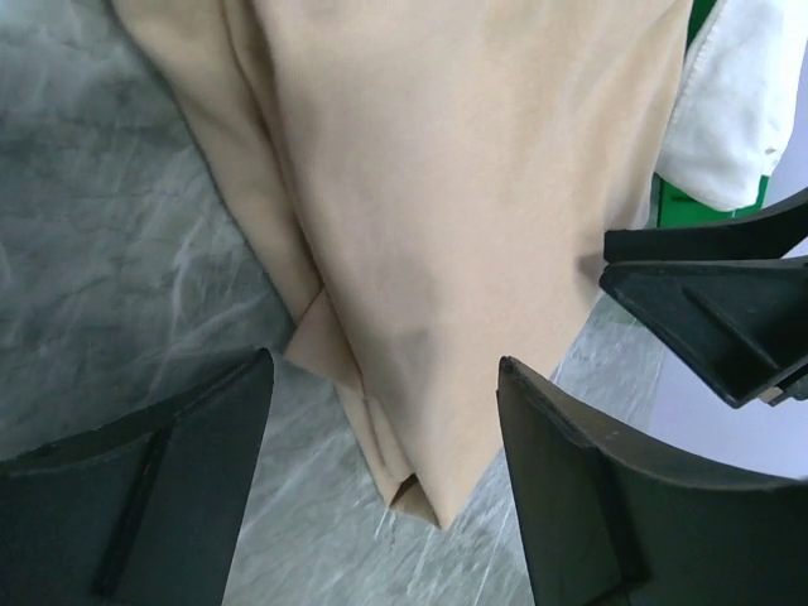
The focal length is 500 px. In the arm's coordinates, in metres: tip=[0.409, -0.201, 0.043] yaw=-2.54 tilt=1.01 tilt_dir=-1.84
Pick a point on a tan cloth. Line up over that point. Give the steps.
Tan cloth: at (433, 158)
Going straight down, the gripper lands at: (363, 358)
Offset right in the image ≈ 0.026 m
Offset up in the image ≈ 0.060 m
Image right, in the arm's axes = (cos(yaw), sin(yaw)) = (cos(-2.54), sin(-2.54)) = (-0.824, -0.566)
Image up, in the arm's axes = (-sin(yaw), cos(yaw)) = (0.566, -0.824)
Move = offset right * image right + offset up * image up = 0.026 * (-0.824, -0.566) + 0.060 * (0.566, -0.824) = (0.013, -0.064) m
Target = tip + move = (0.409, -0.201) + (0.013, -0.064) = (0.422, -0.265) m
Length of the move = sqrt(0.013^2 + (-0.064)^2) = 0.065 m
Lined up already (within 0.02 m)? 0.065 >= 0.02, so no
